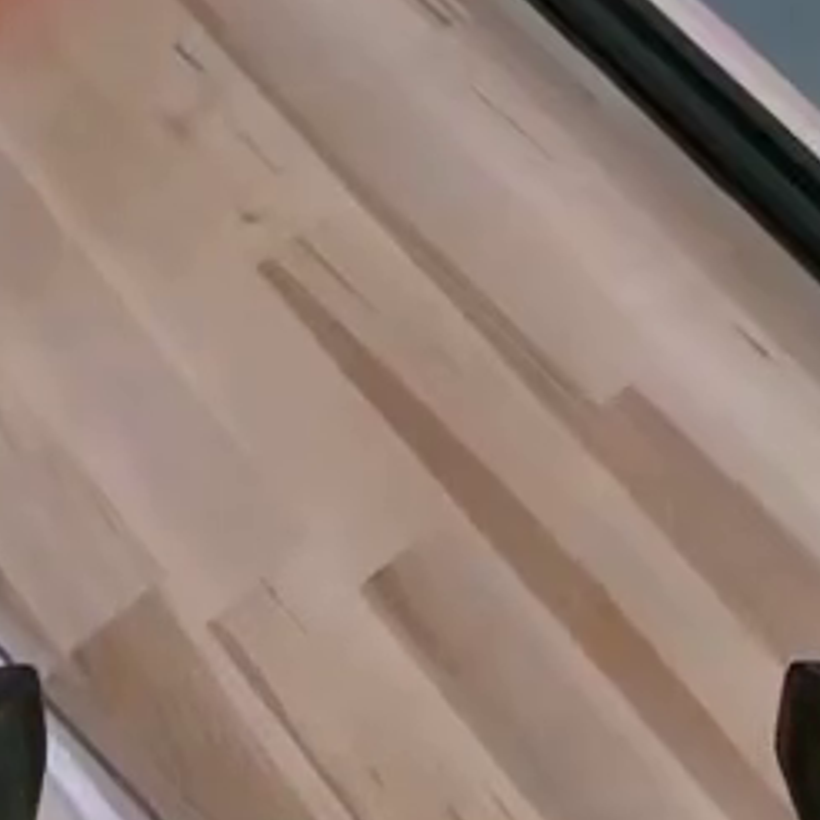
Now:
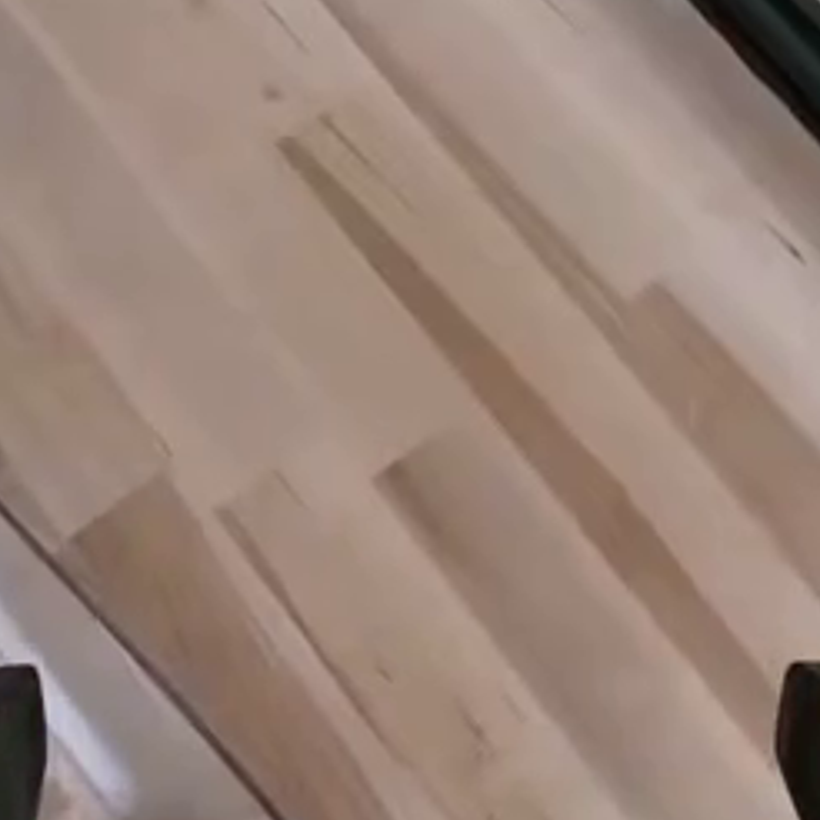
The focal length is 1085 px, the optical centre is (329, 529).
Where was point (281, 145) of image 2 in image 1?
[261, 267]
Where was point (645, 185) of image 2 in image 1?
[612, 291]
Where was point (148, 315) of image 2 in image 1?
[138, 435]
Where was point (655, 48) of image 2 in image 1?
[616, 159]
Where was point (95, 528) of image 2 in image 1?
[92, 643]
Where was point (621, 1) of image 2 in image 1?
[581, 117]
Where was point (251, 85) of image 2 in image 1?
[231, 212]
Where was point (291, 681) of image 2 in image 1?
[286, 791]
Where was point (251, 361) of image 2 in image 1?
[238, 477]
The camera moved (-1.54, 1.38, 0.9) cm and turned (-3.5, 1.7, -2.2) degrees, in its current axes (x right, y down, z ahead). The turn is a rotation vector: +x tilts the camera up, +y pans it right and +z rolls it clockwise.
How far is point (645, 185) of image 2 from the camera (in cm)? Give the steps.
In image 1: (612, 291)
Lens distortion: small
Corrected for the turn = (612, 291) rotated by (3.5, -1.7, 2.2) degrees = (592, 233)
Parallax in x = 592 − 645 = -53 px
Pixels from centre = 592 − 329 = 263 px
Depth = (focal length × move right − pixels from centre × move ahead) ÷ parallax = (1085 × (-1.54) − 263 × 0.9) ÷ (-53) = (-1670.9 − 236.7) ÷ (-53) = -1907.6 ÷ (-53) = 36.0 cm
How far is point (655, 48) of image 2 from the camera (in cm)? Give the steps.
In image 1: (616, 159)
Lens distortion: small
Corrected for the turn = (616, 159) rotated by (3.5, -1.7, 2.2) degrees = (603, 98)
Parallax in x = 603 − 655 = -52 px
Pixels from centre = 603 − 329 = 274 px
Depth = (focal length × move right − pixels from centre × move ahead) ÷ parallax = (1085 × (-1.54) − 274 × 0.9) ÷ (-52) = (-1670.9 − 246.6) ÷ (-52) = -1917.5 ÷ (-52) = 36.9 cm
